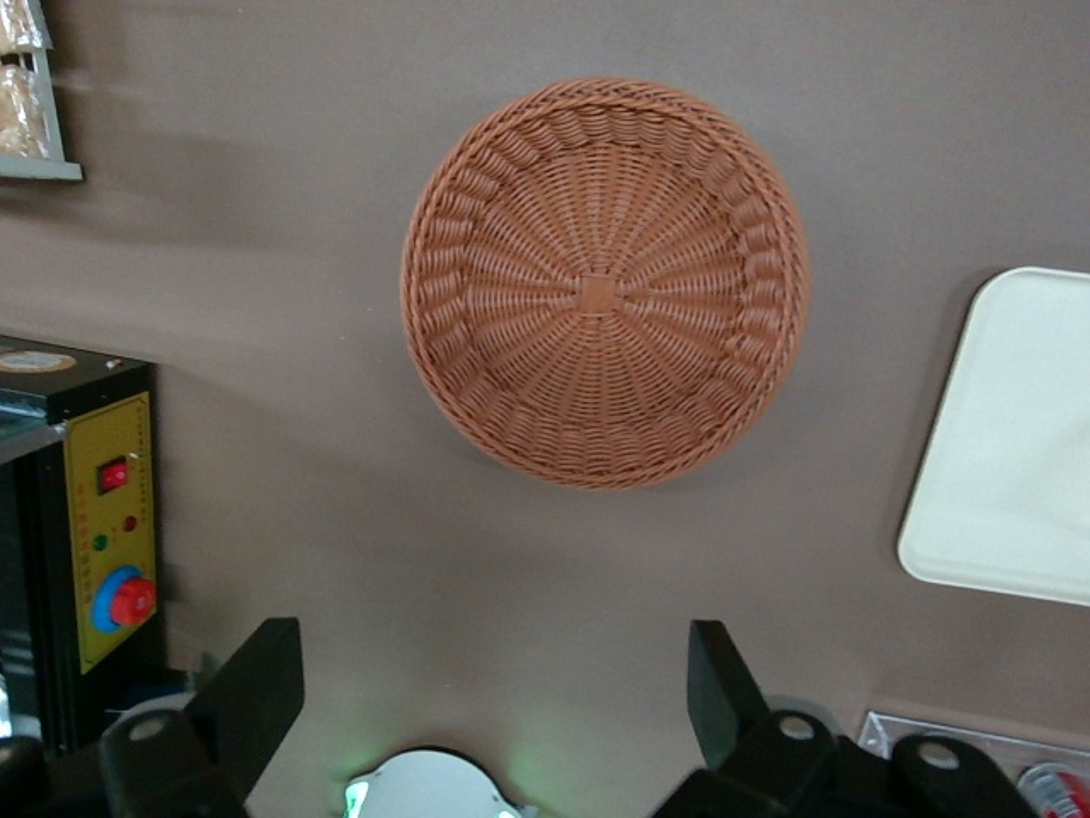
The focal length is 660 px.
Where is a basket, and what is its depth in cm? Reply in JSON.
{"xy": [607, 280], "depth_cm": 51.6}
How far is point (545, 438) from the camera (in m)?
0.541
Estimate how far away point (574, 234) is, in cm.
50.9
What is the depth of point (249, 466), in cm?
61.2
